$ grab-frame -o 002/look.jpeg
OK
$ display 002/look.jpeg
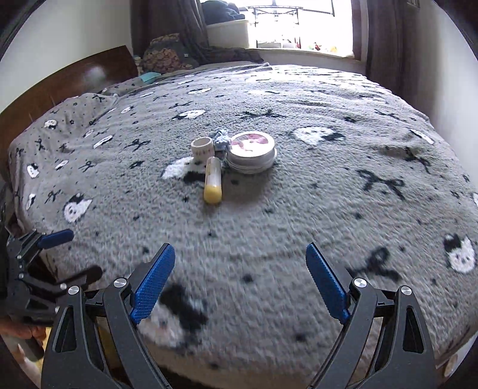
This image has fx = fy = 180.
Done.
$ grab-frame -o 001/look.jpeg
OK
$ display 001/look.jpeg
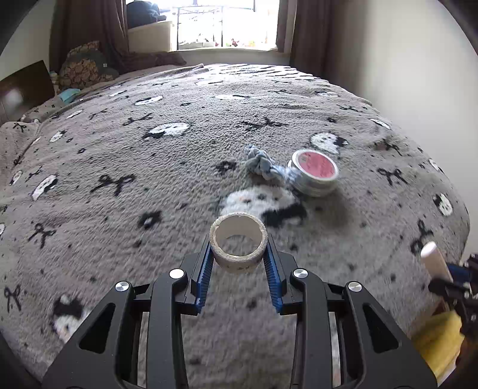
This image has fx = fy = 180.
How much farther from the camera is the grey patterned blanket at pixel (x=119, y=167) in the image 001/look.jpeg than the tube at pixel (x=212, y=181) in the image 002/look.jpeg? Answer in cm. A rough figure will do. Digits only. 4
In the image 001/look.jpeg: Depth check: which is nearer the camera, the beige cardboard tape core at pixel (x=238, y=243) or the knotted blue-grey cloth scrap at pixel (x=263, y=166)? beige cardboard tape core
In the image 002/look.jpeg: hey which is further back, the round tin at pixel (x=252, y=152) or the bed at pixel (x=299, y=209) round tin
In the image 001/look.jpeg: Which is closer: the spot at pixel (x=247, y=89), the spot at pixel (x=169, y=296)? spot at pixel (x=169, y=296)
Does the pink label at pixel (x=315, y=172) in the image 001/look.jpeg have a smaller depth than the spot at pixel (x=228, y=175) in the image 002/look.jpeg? Yes
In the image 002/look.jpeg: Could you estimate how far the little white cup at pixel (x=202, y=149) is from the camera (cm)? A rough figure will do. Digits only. 25
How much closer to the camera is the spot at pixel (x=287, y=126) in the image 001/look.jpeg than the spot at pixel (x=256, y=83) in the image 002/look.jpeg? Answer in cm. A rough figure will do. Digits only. 23
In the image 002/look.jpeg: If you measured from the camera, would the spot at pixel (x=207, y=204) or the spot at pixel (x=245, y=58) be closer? spot at pixel (x=207, y=204)
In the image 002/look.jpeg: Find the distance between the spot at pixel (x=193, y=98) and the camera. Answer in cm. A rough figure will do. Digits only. 54
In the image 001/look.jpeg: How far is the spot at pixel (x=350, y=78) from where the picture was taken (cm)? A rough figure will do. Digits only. 120
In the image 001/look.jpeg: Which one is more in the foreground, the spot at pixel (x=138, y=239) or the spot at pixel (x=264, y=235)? spot at pixel (x=264, y=235)
